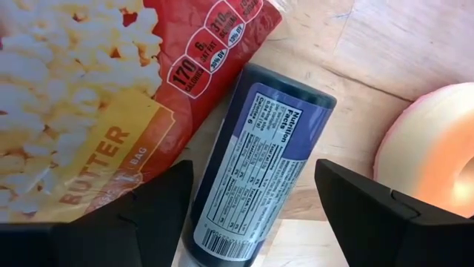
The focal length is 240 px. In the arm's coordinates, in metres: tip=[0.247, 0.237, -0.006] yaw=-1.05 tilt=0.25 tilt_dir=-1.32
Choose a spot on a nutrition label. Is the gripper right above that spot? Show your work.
Nutrition label: at (255, 170)
Spot straight below the gripper: (259, 172)
Error right in the picture ≈ -0.010 m
Error up in the picture ≈ 0.017 m
Picture right, in the arm's axes = (cos(yaw), sin(yaw)) = (cos(-1.05), sin(-1.05)) = (0.498, -0.867)
Picture up, in the arm's axes = (-sin(yaw), cos(yaw)) = (0.867, 0.498)
Move = error right × picture right + error up × picture up = -0.010 × (0.498, -0.867) + 0.017 × (0.867, 0.498) = (0.010, 0.017) m
New position = tip + move = (0.247, 0.237) + (0.010, 0.017) = (0.257, 0.254) m
Length of the move = √(0.010² + 0.017²) = 0.01972 m
Lined up (within 0.02 m)? 0.01972 < 0.02, so yes
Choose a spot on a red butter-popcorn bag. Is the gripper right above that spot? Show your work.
Red butter-popcorn bag: at (111, 89)
Spot straight below the gripper: (259, 172)
Error right in the picture ≈ -0.053 m
Error up in the picture ≈ 0.042 m
Picture right, in the arm's axes = (cos(yaw), sin(yaw)) = (cos(-1.05), sin(-1.05)) = (0.498, -0.867)
Picture up, in the arm's axes = (-sin(yaw), cos(yaw)) = (0.867, 0.498)
Move = error right × picture right + error up × picture up = -0.053 × (0.498, -0.867) + 0.042 × (0.867, 0.498) = (0.010, 0.067) m
New position = tip + move = (0.247, 0.237) + (0.010, 0.067) = (0.257, 0.304) m
Length of the move = √(0.010² + 0.067²) = 0.068 m
Lined up (within 0.02 m)? 0.068 ≥ 0.02, so no
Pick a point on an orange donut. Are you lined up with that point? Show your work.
Orange donut: at (433, 155)
Spot straight below the gripper: (259, 172)
Error right in the picture ≈ 0.079 m
Error up in the picture ≈ 0.008 m
Picture right, in the arm's axes = (cos(yaw), sin(yaw)) = (cos(-1.05), sin(-1.05)) = (0.498, -0.867)
Picture up, in the arm's axes = (-sin(yaw), cos(yaw)) = (0.867, 0.498)
Move = error right × picture right + error up × picture up = 0.079 × (0.498, -0.867) + 0.008 × (0.867, 0.498) = (0.046, -0.065) m
New position = tip + move = (0.247, 0.237) + (0.046, -0.065) = (0.293, 0.172) m
Length of the move = √(0.046² + (-0.065)²) = 0.080 m
Lined up (within 0.02 m)? 0.080 ≥ 0.02, so no
